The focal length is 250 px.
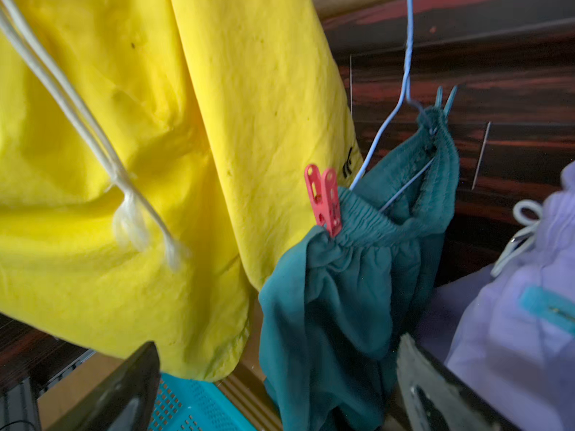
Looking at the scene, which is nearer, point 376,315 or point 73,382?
point 376,315

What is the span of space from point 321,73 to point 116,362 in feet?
2.433

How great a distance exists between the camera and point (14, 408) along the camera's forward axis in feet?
1.696

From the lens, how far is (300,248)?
17.4 centimetres

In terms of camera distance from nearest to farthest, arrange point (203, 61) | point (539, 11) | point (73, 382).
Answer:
point (203, 61)
point (539, 11)
point (73, 382)

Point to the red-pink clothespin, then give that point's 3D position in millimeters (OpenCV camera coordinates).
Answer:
(323,201), at (26, -10, 182)

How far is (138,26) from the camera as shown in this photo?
0.464 feet

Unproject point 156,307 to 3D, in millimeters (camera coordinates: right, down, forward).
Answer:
(-115, 75, 208)

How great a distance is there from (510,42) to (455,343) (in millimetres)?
397

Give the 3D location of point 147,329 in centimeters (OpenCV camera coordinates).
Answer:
(-12.7, 9.5, 21.3)

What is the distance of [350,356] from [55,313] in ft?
0.958

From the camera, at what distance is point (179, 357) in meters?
0.235

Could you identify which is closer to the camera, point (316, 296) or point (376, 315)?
point (316, 296)

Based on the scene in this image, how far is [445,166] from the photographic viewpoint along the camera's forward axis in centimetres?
33.2

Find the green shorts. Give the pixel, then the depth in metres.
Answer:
(335, 299), 0.222 metres

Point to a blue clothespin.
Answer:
[570,321]

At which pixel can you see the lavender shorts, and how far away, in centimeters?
(543, 261), 14.2 centimeters

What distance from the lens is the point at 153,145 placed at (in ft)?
0.527

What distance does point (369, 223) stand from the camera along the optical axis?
0.204m

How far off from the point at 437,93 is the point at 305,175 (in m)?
0.373

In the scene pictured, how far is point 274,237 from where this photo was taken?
201mm
